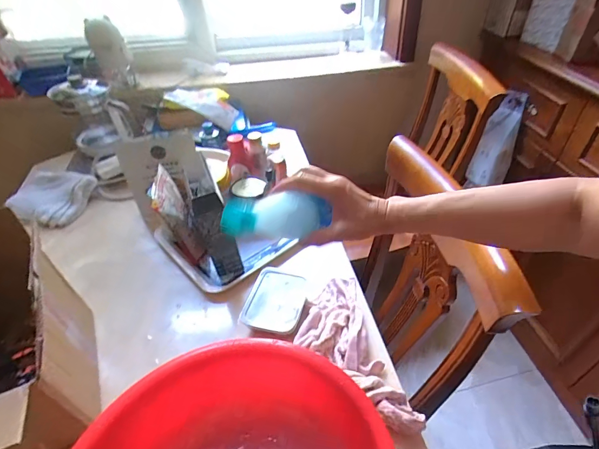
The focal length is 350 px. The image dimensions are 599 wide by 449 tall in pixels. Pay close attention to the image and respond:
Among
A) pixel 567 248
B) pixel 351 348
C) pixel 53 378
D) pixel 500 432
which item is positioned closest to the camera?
pixel 567 248

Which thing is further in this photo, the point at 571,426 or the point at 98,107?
the point at 571,426

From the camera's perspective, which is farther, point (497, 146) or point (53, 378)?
point (497, 146)

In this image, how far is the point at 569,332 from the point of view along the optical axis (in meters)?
1.150

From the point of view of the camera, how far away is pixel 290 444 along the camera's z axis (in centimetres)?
50.1

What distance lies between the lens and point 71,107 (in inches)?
40.95

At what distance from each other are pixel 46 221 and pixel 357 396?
3.023 ft

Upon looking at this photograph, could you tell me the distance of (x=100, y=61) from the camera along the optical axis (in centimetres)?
119.0

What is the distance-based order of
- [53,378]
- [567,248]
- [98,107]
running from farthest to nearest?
[98,107] > [53,378] > [567,248]

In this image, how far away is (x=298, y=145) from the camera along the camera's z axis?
131.5 cm

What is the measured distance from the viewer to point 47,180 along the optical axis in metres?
1.052

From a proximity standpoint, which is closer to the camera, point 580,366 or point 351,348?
point 351,348

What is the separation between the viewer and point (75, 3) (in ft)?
4.510

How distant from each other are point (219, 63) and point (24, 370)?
3.799 feet

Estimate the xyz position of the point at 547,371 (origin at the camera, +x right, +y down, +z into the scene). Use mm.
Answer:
(973, 578, 1285)

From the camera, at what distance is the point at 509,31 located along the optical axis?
1281mm

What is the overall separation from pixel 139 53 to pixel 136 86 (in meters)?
0.118

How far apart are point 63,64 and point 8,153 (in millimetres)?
369

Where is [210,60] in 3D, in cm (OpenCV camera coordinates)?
(-32.7, -61.6, 137.9)

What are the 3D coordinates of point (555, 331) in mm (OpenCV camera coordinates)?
(952, 396, 1215)

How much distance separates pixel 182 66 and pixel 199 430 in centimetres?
123.0

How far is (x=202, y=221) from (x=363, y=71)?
998 millimetres

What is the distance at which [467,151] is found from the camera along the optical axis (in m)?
1.169
